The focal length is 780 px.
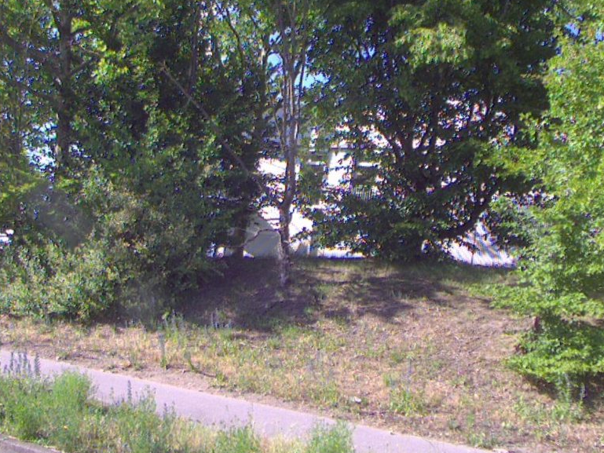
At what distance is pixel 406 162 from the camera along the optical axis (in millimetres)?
17241

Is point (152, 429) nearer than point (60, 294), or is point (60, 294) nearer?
point (152, 429)

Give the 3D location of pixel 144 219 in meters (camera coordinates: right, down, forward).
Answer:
(-2.94, -0.13, 14.27)

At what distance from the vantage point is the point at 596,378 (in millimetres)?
10121

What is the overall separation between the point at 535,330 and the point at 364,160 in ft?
15.9

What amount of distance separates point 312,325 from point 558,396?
4.23m

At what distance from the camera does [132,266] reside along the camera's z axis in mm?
13274

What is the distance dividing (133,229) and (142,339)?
217cm

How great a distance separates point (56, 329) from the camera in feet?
43.6

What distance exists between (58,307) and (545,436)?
8.21 m

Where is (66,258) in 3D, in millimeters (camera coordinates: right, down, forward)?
(-4442, 576, 14263)

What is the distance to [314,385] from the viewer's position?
10.6 m

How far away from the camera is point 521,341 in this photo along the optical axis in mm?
10792

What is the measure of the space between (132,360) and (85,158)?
6.15 m

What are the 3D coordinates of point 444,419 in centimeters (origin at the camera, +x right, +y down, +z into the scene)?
(175, 230, 959)

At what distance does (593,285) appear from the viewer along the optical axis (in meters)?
11.2

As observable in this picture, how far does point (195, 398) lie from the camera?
9.78m

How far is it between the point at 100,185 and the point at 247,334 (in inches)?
165

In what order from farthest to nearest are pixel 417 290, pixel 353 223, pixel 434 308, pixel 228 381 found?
pixel 353 223 → pixel 417 290 → pixel 434 308 → pixel 228 381

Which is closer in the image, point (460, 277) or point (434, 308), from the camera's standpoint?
point (434, 308)

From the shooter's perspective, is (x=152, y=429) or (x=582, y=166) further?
(x=582, y=166)

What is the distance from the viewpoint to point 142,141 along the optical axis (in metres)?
16.8

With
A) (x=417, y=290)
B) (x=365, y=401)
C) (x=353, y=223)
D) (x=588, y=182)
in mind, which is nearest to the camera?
(x=365, y=401)
